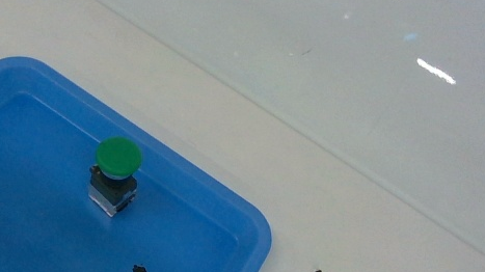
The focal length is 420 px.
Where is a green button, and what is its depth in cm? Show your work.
Location: (116, 155)
Edge pixels: (96, 157), (141, 157)
Size in pixels = 141 - 96 = 45 px
Physical size ≈ 3.6 cm
Distance = focal length × physical size / size in pixels = 420 × 3.6 / 45 = 33.6 cm
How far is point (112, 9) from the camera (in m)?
0.557
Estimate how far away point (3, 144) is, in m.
0.398
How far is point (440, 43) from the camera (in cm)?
43.8
